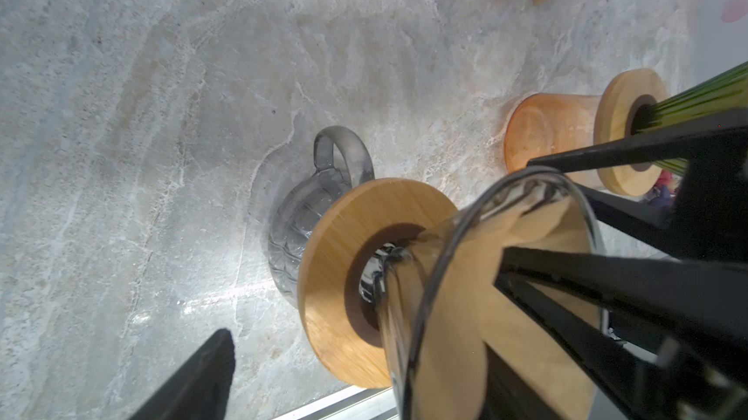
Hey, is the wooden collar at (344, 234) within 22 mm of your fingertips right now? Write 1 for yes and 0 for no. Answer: 0
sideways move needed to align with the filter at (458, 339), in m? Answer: Around 0.027 m right.
